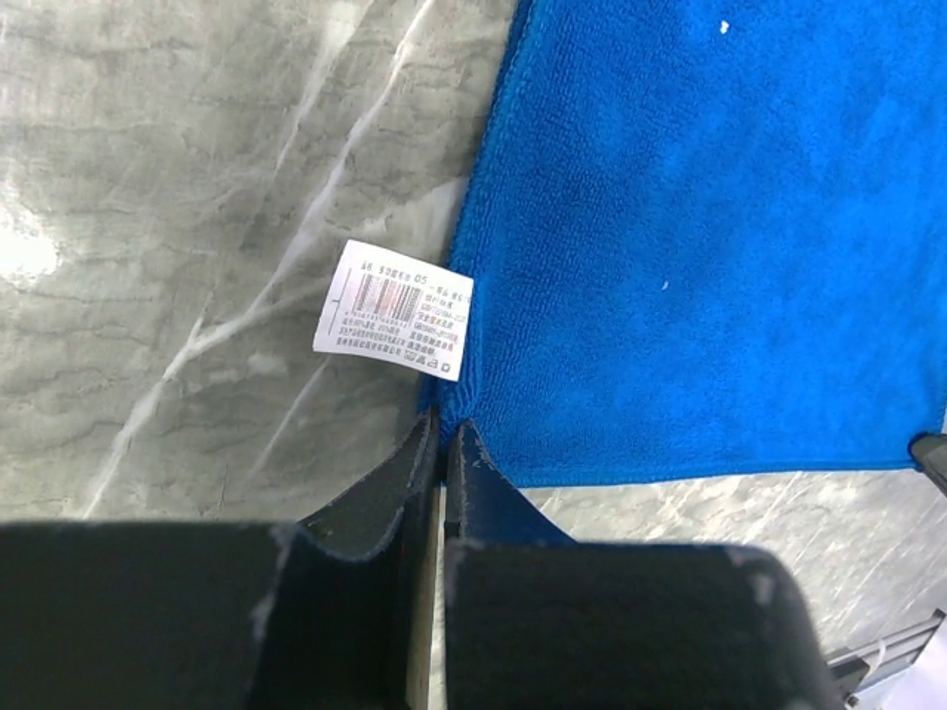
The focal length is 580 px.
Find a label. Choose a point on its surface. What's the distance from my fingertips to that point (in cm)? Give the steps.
Where the fingertips would meet: at (448, 427), depth ≈ 14.9 cm
Label: at (395, 320), depth ≈ 13.9 cm
Ahead = object depth − fingertip depth = 13.9 − 14.9 = -1.0 cm
Right of the fingertips ≈ -1.2 cm
Down from the fingertips ≈ -2.7 cm
Total distance = √(ahead² + right² + down²) = √((-1.0)² + (-1.2)² + (-2.7)²) = 3.1 cm
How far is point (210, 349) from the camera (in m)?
0.13
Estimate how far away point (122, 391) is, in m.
0.12
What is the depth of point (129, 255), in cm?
11.1
